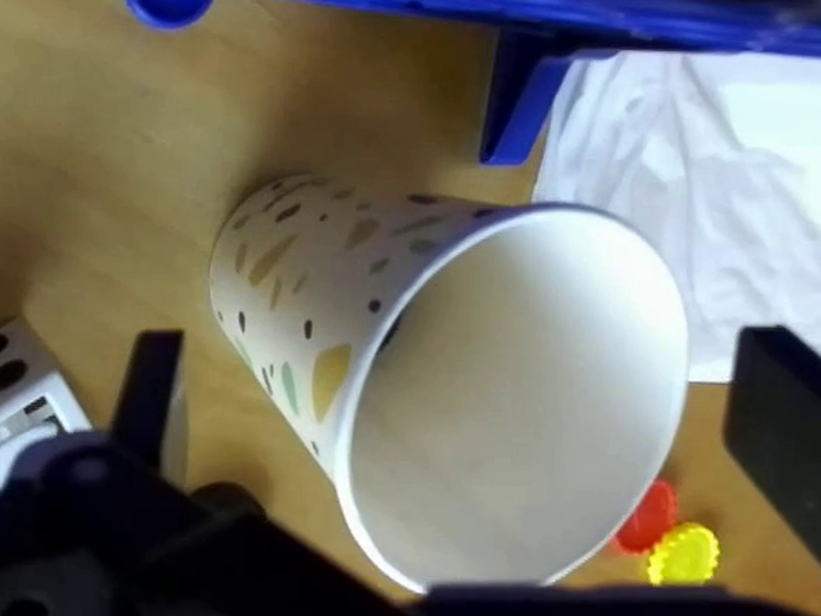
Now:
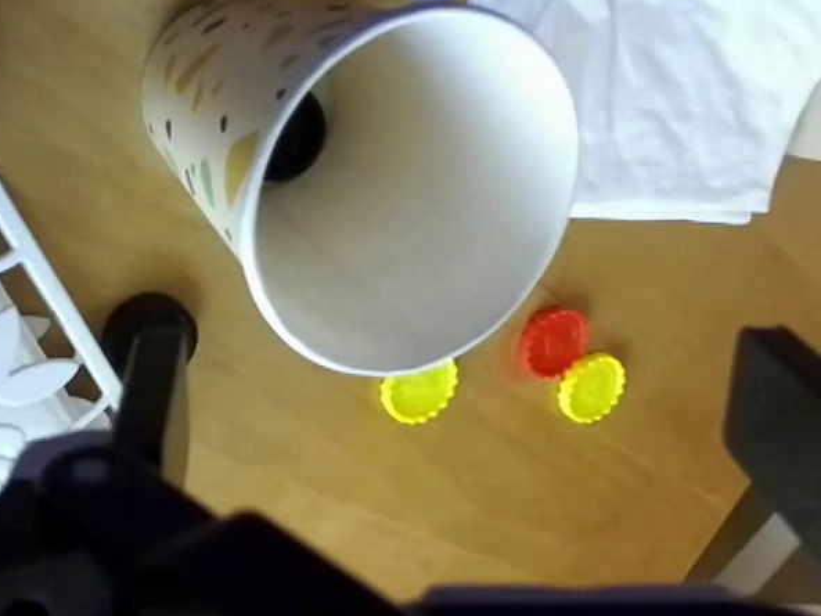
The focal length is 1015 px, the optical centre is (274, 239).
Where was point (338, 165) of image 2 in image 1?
[419, 356]
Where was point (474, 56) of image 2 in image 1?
[575, 254]
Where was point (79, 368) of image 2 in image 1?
hidden
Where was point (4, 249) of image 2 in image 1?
hidden
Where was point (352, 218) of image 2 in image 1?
[437, 408]
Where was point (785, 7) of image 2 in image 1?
out of view
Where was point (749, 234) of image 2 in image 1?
out of view
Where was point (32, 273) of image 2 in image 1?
hidden
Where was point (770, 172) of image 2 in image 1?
out of view
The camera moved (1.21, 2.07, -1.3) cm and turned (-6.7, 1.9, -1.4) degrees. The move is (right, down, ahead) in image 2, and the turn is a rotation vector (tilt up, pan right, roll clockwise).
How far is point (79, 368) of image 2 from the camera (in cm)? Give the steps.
In image 1: hidden, so can't triangulate
Estimated depth ~ 30.6 cm
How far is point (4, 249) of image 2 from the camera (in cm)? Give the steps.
In image 1: hidden, so can't triangulate
Estimated depth ~ 28.0 cm
